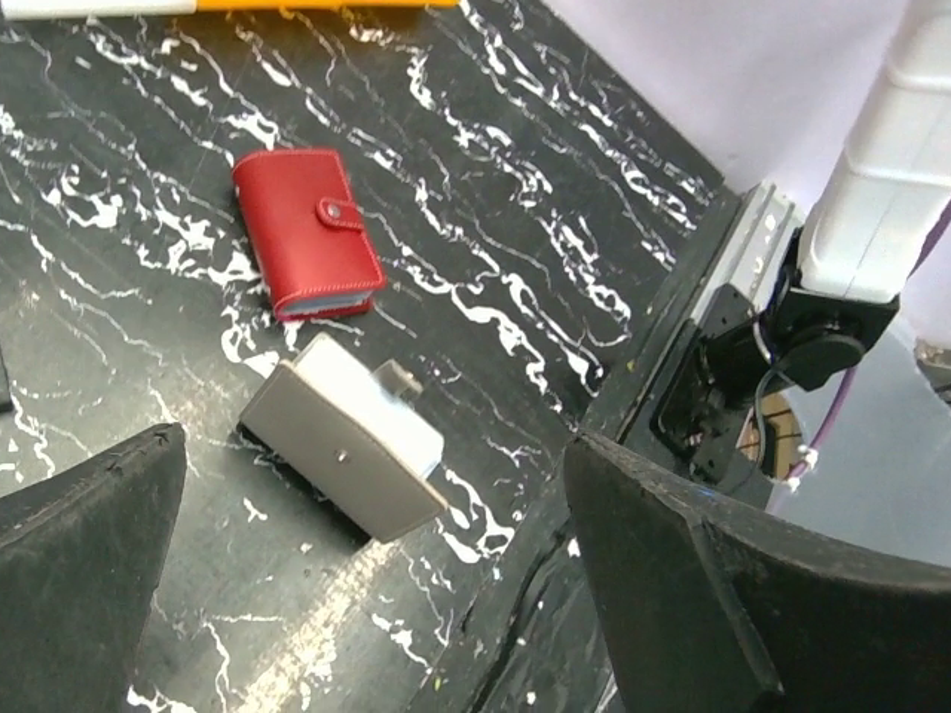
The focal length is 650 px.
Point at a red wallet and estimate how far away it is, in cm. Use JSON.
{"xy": [303, 219], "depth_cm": 39.3}
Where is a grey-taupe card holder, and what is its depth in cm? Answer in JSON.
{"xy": [330, 415], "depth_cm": 30.5}
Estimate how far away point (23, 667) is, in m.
0.083
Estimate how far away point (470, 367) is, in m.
0.442
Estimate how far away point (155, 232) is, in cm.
38.8
